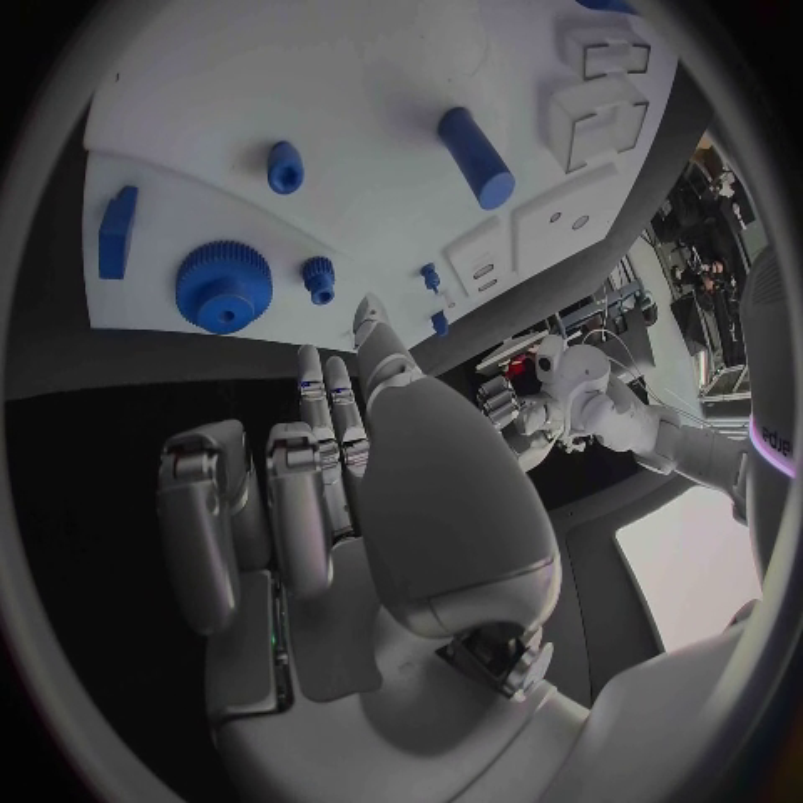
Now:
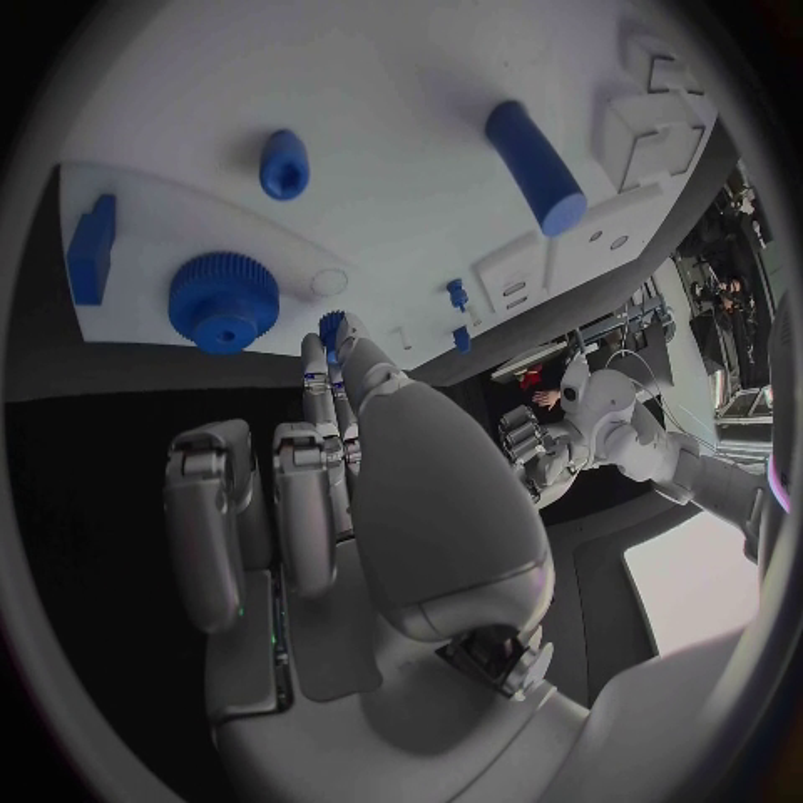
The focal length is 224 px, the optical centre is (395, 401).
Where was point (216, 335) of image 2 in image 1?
[218, 314]
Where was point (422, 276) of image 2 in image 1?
[397, 261]
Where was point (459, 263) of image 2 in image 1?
[430, 248]
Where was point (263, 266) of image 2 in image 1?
[260, 254]
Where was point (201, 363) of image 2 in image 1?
[198, 352]
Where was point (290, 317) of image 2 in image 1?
[283, 299]
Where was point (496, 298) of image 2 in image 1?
[467, 281]
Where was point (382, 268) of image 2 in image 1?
[361, 253]
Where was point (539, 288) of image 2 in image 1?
[508, 271]
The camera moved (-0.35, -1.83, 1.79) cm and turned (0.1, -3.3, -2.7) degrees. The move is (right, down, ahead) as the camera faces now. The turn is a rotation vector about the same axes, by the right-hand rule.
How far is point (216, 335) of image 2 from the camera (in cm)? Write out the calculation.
Match in image 1: (218, 314)
Lens distortion: too large to triangulate
Depth ≈ 9.2 cm
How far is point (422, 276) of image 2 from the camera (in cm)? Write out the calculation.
Match in image 1: (397, 261)
Lens distortion: too large to triangulate
Depth ≈ 14.7 cm
